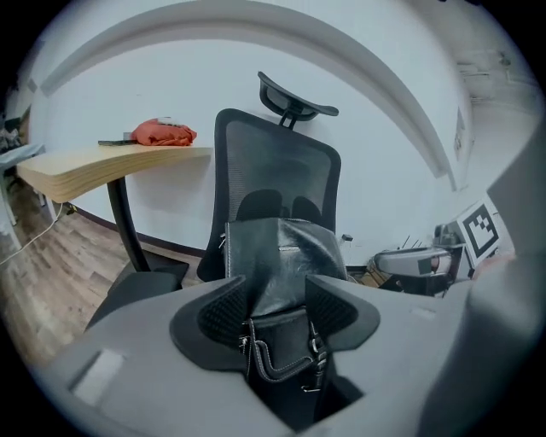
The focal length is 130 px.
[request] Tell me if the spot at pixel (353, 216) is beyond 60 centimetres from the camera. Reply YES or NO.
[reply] YES
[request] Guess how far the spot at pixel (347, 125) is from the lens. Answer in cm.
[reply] around 54.7 centimetres
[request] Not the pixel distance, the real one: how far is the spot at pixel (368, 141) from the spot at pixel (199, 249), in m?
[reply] around 1.270 metres
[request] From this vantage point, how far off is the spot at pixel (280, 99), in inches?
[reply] around 15.8 inches
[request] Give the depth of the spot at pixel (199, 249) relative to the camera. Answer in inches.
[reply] around 31.1 inches
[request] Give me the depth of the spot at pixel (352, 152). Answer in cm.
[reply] around 62.1 centimetres
